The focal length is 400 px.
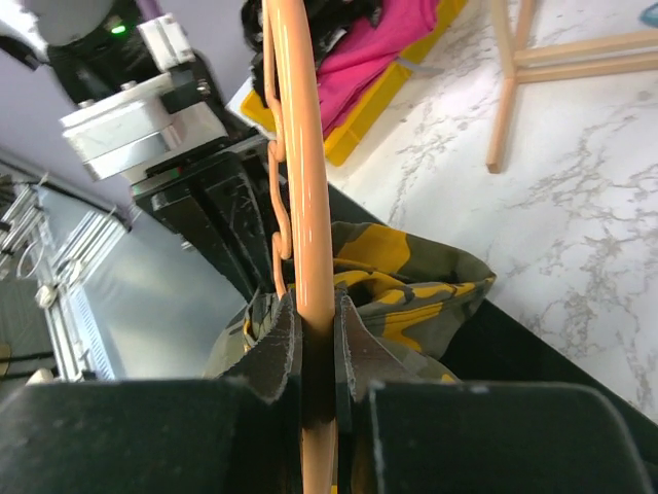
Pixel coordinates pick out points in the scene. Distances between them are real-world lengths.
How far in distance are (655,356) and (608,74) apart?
321mm

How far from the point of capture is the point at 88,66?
21.4 centimetres

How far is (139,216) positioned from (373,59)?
0.607 m

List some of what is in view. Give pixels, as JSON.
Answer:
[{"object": "hanger", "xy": [308, 206]}]

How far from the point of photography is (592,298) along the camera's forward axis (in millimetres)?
392

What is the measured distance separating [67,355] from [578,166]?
3.117 ft

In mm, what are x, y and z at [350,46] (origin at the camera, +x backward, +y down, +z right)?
(-577, -290, 33)

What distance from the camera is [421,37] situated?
19.84 inches

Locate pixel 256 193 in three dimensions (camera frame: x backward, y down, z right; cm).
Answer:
(-23.8, -3.2, -4.2)

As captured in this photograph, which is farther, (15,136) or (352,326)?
(15,136)

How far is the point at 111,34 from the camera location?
0.206m

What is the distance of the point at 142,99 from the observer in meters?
0.160

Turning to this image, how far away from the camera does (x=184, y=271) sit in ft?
2.387

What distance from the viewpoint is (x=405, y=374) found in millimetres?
77

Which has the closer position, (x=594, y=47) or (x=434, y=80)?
(x=594, y=47)

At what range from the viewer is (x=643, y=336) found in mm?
362

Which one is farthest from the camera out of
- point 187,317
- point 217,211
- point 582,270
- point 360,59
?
point 187,317

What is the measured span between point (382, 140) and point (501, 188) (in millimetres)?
197
